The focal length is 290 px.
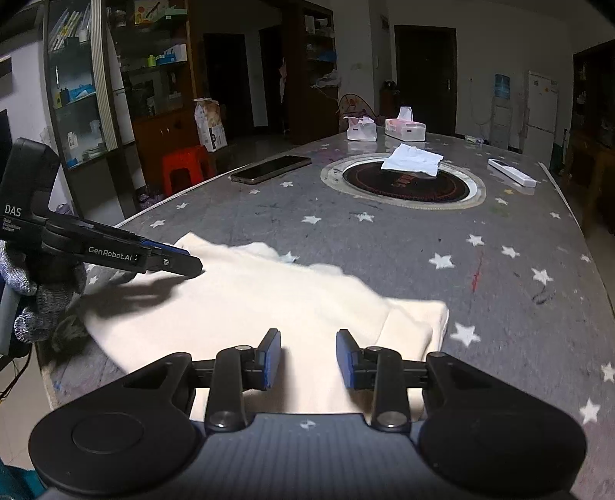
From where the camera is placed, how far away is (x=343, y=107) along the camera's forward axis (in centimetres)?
385.5

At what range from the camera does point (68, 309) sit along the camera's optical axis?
0.791 feet

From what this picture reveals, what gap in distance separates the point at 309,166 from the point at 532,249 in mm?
443

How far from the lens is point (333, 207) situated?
1.280 ft

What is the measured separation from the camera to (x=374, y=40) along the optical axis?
3181 mm

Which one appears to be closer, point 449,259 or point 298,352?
point 298,352

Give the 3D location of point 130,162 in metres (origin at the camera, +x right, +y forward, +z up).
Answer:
(-1.235, 1.628, 0.724)

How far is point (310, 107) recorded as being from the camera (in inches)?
139.54

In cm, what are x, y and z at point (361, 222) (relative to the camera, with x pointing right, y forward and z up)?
(6.8, 35.0, 5.5)

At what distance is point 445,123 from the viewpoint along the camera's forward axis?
3916 millimetres

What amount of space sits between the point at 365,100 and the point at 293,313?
4384 millimetres

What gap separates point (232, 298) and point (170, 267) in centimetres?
6.3

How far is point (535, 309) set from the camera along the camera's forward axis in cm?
20.1

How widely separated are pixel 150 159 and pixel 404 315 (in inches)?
87.91

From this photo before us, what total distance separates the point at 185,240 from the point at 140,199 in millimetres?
1720

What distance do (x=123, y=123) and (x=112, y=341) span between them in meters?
1.995

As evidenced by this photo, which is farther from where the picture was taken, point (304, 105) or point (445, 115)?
point (445, 115)

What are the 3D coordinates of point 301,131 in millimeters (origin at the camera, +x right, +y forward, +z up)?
(-76, 3724, 1906)

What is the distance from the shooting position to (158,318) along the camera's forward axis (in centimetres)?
21.0

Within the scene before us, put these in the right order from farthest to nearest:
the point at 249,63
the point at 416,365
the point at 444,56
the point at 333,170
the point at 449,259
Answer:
1. the point at 249,63
2. the point at 444,56
3. the point at 333,170
4. the point at 449,259
5. the point at 416,365

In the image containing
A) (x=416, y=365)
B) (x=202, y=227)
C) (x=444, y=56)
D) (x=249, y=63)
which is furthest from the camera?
(x=249, y=63)

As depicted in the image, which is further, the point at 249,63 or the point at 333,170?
the point at 249,63

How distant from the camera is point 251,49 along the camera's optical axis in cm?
392.1
